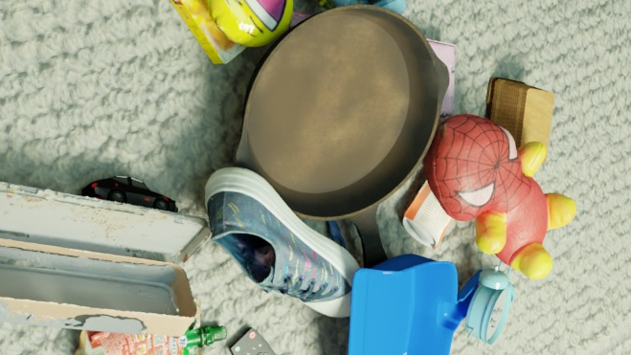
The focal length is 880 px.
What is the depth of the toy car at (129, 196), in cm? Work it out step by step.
Opposite edges: (80, 190), (178, 208)
Physical span ≈ 9.3 cm
Span in pixels = √((178 − 80)² + (208 − 190)²) = 100 px
Distance from the camera = focal length × physical span ÷ span in pixels = 880 × 9.3 ÷ 100 = 81.8 cm
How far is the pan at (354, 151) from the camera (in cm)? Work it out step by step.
Opposite edges: (383, 8), (301, 217)
Physical span ≈ 23.8 cm
Span in pixels = √((383 − 301)² + (217 − 8)²) = 225 px
Distance from the camera = focal length × physical span ÷ span in pixels = 880 × 23.8 ÷ 225 = 93.1 cm
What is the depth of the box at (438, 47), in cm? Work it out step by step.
Opposite edges: (297, 12), (454, 110)
Physical span ≈ 20.3 cm
Span in pixels = √((454 − 297)² + (110 − 12)²) = 185 px
Distance from the camera = focal length × physical span ÷ span in pixels = 880 × 20.3 ÷ 185 = 96.6 cm
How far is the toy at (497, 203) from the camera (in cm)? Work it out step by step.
Opposite edges: (426, 155), (571, 221)
Physical span ≈ 18.3 cm
Span in pixels = √((571 − 426)² + (221 − 155)²) = 159 px
Distance from the camera = focal length × physical span ÷ span in pixels = 880 × 18.3 ÷ 159 = 101.3 cm
